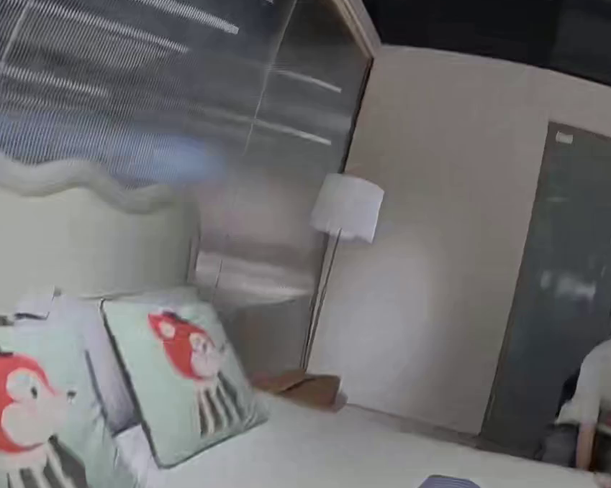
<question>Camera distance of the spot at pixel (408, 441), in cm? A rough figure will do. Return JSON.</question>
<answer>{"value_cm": 110}</answer>
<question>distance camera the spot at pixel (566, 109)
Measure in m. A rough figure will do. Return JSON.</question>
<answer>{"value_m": 2.46}</answer>
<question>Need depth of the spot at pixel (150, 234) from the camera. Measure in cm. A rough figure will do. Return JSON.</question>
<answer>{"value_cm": 138}</answer>
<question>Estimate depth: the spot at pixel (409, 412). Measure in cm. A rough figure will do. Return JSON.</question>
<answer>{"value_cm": 264}</answer>
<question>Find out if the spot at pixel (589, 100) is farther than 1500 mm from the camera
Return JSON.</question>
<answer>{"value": true}</answer>
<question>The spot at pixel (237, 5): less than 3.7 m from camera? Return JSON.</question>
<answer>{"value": true}</answer>
